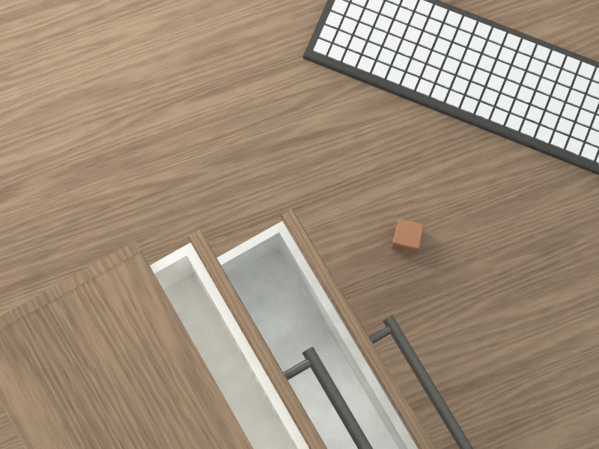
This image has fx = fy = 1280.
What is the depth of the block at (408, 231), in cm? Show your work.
Actual span ≈ 3.6 cm
Endpoints: (404, 251), (411, 221)
Span in pixels = √((411 − 404)² + (251 − 221)²) = 31 px
Depth = focal length × actual span / span in pixels = 1280 × 3.6 / 31 = 148.6 cm
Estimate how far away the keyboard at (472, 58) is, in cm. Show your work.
Actual span ≈ 13.2 cm
Endpoints: (450, 116), (488, 19)
Span in pixels = √((488 − 450)² + (116 − 19)²) = 104 px
Depth = focal length × actual span / span in pixels = 1280 × 13.2 / 104 = 162.5 cm
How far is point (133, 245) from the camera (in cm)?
106.2
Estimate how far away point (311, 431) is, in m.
1.039
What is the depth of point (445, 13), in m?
1.557
